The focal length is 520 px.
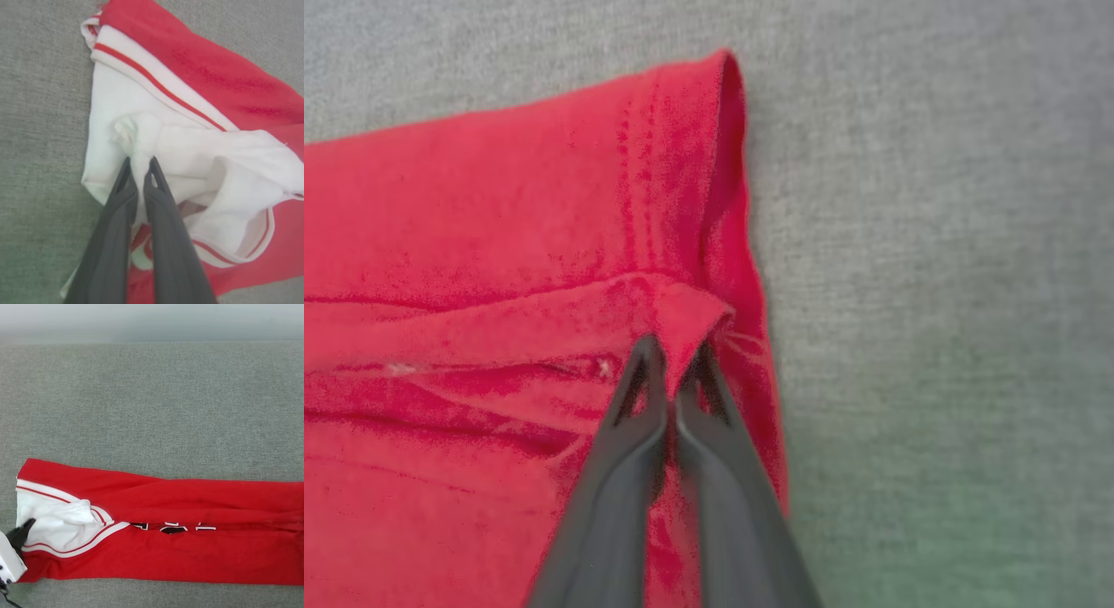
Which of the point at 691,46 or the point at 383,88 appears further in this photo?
the point at 383,88

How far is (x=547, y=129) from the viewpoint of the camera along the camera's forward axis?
0.360ft

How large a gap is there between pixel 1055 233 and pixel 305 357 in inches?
6.77

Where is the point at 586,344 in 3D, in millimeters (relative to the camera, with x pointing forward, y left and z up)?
(107, 26, -8)

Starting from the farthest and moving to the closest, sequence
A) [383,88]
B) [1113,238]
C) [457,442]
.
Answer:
[383,88]
[457,442]
[1113,238]

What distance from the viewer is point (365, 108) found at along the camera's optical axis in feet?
0.484

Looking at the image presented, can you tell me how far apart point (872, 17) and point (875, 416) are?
3.21 inches

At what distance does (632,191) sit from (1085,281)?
83 millimetres

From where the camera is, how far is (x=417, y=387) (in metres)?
0.126

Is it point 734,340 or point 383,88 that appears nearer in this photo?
point 734,340

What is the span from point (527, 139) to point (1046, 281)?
0.345ft

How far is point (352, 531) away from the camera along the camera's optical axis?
0.121 m

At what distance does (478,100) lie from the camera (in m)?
0.135

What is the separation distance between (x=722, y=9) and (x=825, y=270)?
66 mm

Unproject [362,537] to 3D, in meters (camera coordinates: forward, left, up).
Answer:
(0.120, 0.087, -0.059)

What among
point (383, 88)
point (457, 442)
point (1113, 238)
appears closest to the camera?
point (1113, 238)

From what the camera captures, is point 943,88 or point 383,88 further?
point 383,88

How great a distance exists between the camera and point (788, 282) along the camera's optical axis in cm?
10.7

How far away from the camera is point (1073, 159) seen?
3.85 inches

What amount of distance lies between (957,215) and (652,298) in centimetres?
5.9

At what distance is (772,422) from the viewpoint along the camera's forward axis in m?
0.102

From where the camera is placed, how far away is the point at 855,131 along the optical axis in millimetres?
108

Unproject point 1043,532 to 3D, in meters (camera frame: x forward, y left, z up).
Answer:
(0.092, -0.058, -0.040)
